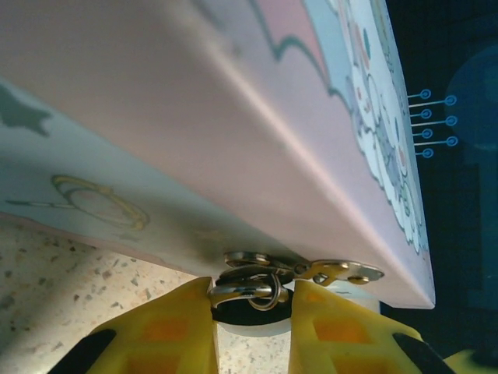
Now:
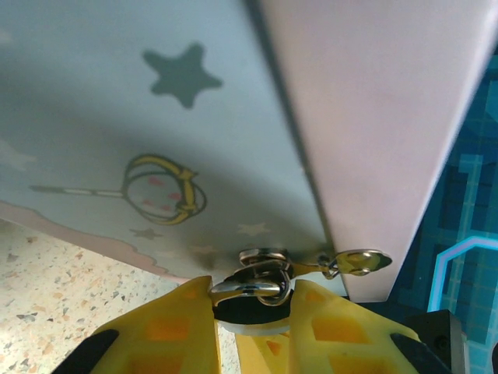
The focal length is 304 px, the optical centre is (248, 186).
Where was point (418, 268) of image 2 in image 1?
[484, 266]
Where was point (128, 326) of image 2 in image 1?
on the gripper
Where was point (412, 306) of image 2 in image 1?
[487, 308]
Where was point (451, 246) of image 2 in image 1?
out of view
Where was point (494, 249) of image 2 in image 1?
out of view
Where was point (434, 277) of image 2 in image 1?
out of view
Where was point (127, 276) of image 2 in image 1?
hidden
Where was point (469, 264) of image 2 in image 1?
out of view
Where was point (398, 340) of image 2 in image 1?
on the gripper
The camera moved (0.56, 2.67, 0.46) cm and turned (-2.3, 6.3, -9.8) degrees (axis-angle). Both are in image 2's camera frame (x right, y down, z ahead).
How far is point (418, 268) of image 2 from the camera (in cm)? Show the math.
Same point in image 1: (484, 266)
Lens distortion: small
With the camera's turn undone = (484, 266) rotated by (2.3, -6.3, 9.8) degrees = (418, 281)
Disparity in y = 281 − 268 = 13 px
Pixels from centre = 281 − 186 = 95 px
Depth = (focal length × move down − pixels from centre × move ahead) / disparity = (304 × 2.67 − 95 × 0.46) / 13 = (811.68 − 43.7) / 13 = 767.98 / 13 = 59.1 cm
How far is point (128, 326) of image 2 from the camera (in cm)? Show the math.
Same point in image 1: it moves with the camera, so can't triangulate
Depth by eye ≈ 6.4 cm
